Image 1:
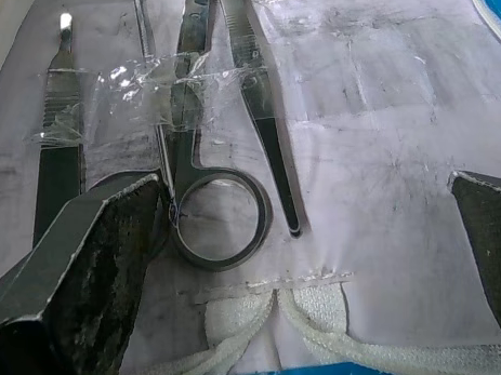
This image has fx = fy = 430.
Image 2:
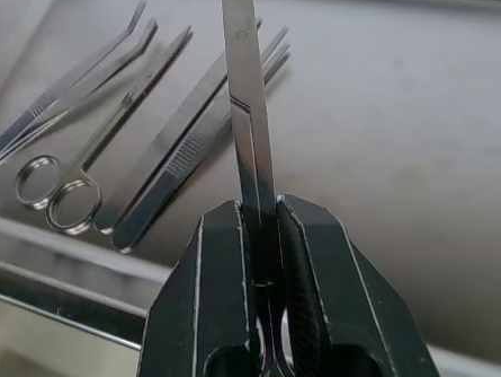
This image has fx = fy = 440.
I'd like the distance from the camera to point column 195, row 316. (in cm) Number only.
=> 6.3
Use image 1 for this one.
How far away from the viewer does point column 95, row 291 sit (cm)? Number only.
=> 7.0
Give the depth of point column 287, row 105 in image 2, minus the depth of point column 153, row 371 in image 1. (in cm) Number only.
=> 12.2
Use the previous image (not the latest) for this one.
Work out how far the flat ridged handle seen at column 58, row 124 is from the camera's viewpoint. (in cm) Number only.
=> 12.2
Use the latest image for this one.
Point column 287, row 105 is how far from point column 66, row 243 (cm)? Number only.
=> 11.6
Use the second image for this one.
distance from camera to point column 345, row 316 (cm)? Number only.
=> 6.4
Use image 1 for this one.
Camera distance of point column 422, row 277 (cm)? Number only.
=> 8.9
